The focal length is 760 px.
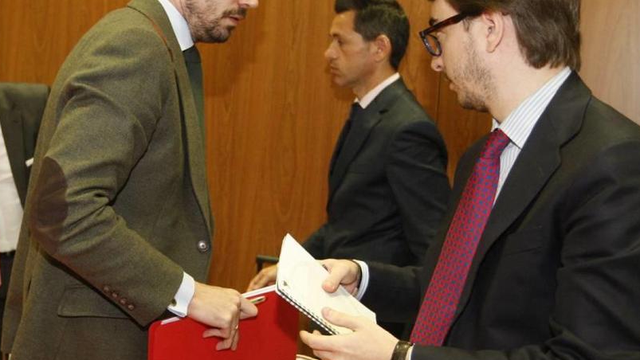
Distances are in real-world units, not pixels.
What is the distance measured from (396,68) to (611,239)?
2159 millimetres

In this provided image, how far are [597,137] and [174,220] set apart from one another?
0.92 meters

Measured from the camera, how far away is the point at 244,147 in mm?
4184

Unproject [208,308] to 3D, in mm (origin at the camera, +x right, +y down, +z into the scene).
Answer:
(-236, 272, 1609)

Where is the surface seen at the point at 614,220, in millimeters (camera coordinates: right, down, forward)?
(479, 66, 1234)

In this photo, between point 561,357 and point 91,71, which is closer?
point 561,357

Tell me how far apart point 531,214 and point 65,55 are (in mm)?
3737

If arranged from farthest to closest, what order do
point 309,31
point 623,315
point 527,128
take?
point 309,31 → point 527,128 → point 623,315

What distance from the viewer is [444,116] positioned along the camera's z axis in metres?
3.67

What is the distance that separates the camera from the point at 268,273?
2115 mm

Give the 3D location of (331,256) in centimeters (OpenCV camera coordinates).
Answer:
(4, 31, 302)

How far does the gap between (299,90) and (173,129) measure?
7.82 ft

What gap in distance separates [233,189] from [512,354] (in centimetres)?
302

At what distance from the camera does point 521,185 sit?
4.58ft

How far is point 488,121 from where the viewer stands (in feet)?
11.7

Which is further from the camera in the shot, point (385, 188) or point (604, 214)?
point (385, 188)

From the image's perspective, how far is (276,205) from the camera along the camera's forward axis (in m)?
4.13

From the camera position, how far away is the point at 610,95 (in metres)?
3.02

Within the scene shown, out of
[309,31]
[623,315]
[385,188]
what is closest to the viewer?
[623,315]

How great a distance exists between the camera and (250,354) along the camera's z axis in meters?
1.72

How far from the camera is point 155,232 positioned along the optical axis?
168 cm

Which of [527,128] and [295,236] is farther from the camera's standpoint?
[295,236]

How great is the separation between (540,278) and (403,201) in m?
1.42
